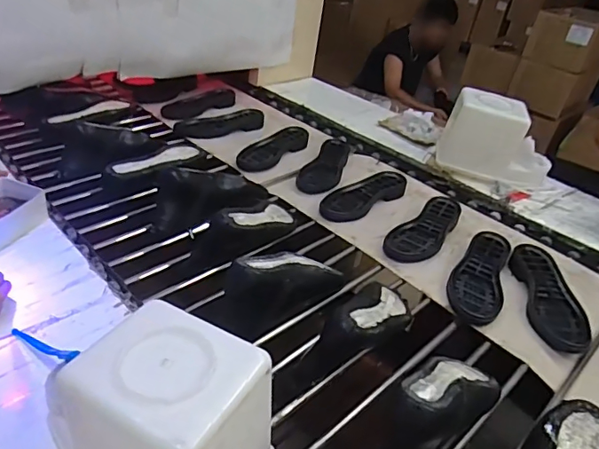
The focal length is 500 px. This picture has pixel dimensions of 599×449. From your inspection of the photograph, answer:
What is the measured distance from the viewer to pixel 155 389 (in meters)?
0.403

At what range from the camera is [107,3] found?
1.192 metres

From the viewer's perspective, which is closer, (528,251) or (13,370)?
(13,370)

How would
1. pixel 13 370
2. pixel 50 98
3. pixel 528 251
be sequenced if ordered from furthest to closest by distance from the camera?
pixel 50 98, pixel 528 251, pixel 13 370

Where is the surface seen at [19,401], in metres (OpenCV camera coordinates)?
(-0.328, 0.208, 0.565)

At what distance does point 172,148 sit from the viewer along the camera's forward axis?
1.108 meters

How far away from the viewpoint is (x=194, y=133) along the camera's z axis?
133.2 centimetres

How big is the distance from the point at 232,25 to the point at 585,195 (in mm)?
1064

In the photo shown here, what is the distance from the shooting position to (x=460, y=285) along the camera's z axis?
92.9 centimetres

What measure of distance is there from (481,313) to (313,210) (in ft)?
1.256

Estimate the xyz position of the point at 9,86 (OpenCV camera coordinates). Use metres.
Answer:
(-0.677, -0.322, 1.123)

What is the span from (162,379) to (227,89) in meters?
1.322

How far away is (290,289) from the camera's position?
30.33 inches

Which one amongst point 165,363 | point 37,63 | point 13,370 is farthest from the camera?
point 37,63

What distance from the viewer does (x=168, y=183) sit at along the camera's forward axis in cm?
96.8

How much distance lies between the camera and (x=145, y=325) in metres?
0.462

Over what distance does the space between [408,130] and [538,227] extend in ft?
1.505

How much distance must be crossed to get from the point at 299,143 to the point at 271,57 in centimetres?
46.1

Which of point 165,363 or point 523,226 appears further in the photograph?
point 523,226

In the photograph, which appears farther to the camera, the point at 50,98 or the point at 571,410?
the point at 50,98

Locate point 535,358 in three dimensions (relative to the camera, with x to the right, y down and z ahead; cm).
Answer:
(36.4, 20.7, 80.8)

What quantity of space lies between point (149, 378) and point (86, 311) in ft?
1.140

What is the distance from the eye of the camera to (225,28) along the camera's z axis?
1.484 metres
